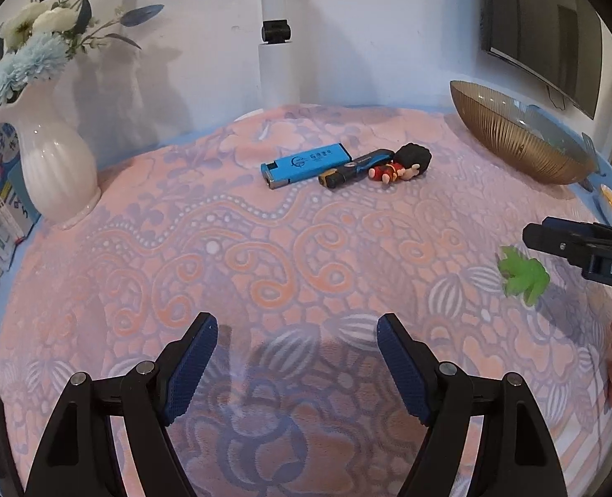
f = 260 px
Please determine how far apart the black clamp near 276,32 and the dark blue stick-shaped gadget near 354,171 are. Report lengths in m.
approx. 0.195 meters
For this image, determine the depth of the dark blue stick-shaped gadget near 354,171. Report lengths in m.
approx. 0.207 meters
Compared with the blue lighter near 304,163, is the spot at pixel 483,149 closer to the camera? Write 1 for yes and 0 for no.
0
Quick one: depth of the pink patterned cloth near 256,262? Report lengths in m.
approx. 0.158 meters
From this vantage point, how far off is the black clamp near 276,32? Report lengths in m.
approx. 0.212 meters
